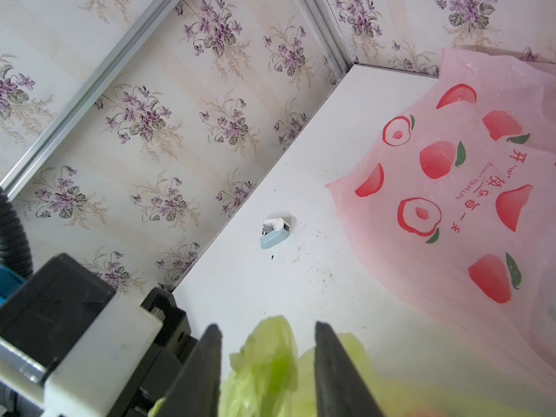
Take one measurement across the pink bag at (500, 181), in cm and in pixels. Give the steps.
Physical span ≈ 38.2 cm
Opposite edges: (499, 367), (502, 56)
Span in pixels = √((502 − 499)² + (367 − 56)²) = 311 px
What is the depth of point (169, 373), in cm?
15.1
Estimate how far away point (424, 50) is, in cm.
57.3
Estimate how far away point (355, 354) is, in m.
0.390
